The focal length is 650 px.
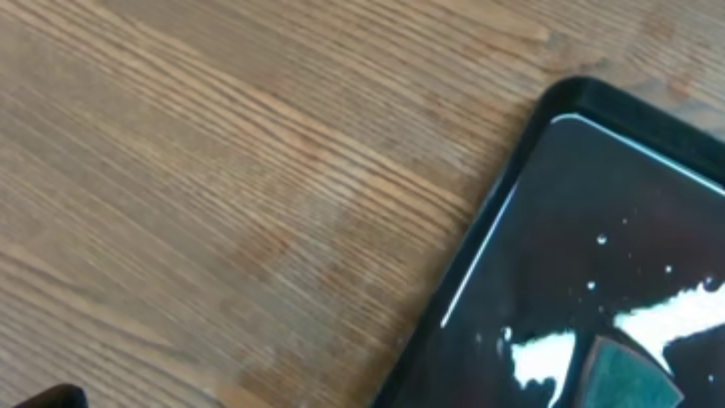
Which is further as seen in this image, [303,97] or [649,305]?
[303,97]

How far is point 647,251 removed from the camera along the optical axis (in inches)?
14.47

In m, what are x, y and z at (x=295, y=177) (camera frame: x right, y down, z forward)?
(-0.041, -0.017, 0.408)

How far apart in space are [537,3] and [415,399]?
0.841 feet

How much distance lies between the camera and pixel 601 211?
0.375 metres

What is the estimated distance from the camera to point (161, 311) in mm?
404

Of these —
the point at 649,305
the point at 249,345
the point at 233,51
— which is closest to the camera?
the point at 649,305

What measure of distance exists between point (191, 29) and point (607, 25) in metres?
0.271

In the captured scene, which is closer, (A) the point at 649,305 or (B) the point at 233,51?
(A) the point at 649,305

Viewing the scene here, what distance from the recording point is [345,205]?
40.0 cm

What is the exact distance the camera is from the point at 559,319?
0.368 m

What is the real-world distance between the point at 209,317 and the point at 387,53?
0.647 ft

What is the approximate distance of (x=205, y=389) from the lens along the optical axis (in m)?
0.391

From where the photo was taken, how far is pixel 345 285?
391 mm

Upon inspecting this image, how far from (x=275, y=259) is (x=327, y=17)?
6.32 inches

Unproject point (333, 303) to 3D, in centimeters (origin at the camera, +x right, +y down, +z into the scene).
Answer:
(-1.6, 5.9, 39.0)

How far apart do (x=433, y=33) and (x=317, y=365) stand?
218 mm

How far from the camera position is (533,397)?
36.2cm

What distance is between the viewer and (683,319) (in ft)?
1.174

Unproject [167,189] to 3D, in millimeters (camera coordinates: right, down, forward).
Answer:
(-122, -10, 418)

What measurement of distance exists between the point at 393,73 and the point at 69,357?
0.264 meters

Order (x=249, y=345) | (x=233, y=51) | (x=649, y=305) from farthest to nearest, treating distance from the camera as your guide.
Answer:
(x=233, y=51) > (x=249, y=345) > (x=649, y=305)
